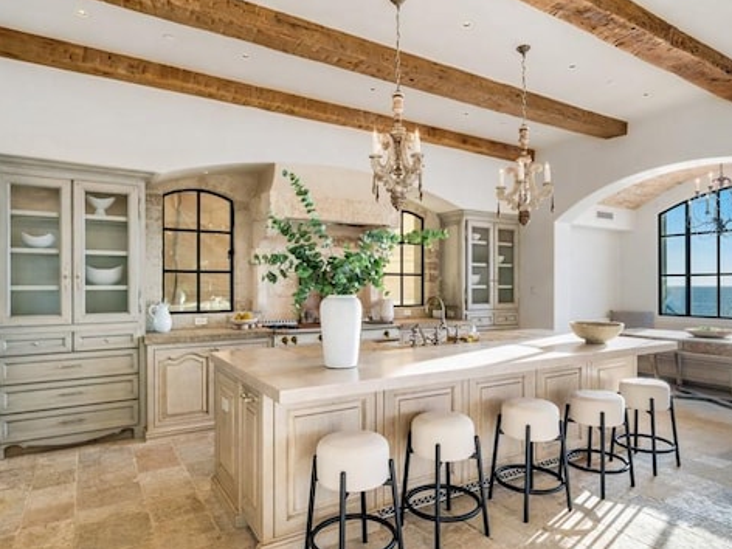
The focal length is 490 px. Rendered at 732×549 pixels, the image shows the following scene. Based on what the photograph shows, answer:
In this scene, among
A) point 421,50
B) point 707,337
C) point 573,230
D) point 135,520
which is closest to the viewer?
point 135,520

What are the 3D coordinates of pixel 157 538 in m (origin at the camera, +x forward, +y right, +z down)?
(2.68, -1.12, 1.42)

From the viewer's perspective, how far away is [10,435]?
3961mm

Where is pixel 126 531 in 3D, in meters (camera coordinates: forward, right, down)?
(2.78, -1.32, 1.43)

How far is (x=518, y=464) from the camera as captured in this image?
10.9 feet

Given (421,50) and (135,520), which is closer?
(135,520)

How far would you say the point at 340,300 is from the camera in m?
2.58

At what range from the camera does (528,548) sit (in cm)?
246

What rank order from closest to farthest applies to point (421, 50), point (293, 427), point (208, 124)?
point (293, 427) < point (421, 50) < point (208, 124)

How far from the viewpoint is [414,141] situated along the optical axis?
2.97 meters

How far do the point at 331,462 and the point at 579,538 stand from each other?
4.73ft

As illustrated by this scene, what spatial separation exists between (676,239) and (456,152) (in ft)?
12.9

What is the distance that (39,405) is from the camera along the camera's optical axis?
4048 mm

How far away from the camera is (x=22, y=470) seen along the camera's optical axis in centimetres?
371

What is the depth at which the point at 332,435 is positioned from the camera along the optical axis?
2.40 m

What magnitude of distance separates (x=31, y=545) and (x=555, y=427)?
2925 mm

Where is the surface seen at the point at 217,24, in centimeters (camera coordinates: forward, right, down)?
(322, -94, -160)

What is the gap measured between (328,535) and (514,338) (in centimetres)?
204

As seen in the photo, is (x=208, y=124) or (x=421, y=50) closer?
(x=421, y=50)

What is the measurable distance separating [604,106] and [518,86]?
112 centimetres

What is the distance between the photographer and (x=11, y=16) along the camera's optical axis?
349 cm

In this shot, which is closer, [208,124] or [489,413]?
[489,413]

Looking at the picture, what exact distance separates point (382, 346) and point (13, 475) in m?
2.79
